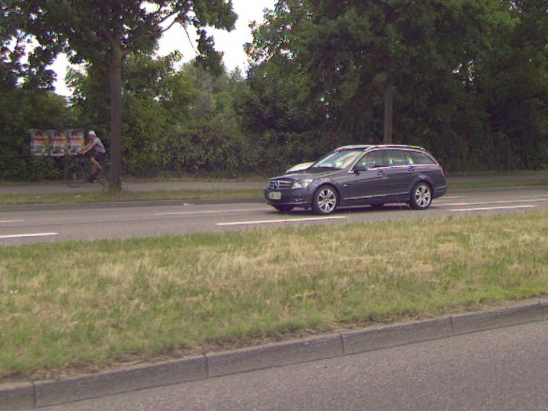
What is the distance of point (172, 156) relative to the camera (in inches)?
1041

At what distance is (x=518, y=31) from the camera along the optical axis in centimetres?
3347

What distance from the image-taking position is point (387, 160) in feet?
53.4

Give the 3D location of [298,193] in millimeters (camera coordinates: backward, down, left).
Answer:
(-15606, -269, -523)

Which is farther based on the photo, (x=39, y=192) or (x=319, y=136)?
(x=319, y=136)

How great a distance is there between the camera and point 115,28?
733 inches

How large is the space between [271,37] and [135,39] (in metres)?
14.8

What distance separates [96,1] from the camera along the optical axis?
69.6ft

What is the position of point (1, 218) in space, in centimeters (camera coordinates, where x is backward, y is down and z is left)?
(-1339, 23, 521)

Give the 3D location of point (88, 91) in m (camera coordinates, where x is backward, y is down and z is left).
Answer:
(-21.36, -3.36, 5.72)

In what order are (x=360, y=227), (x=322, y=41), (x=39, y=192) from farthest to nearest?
(x=322, y=41) > (x=39, y=192) > (x=360, y=227)

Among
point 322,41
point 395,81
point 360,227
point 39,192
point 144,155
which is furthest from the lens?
point 395,81

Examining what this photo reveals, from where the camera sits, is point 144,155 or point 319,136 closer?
point 144,155

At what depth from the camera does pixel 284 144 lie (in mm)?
28919

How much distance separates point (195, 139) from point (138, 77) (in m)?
3.22

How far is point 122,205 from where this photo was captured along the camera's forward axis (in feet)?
55.6

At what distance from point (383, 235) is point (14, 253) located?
4138 mm

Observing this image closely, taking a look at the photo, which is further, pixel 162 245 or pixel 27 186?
pixel 27 186

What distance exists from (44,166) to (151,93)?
5605 millimetres

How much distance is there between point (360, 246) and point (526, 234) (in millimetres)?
2388

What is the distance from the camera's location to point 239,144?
28028 mm

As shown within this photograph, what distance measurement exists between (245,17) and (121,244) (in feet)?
97.1

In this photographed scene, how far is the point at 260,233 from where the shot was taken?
8.84 m
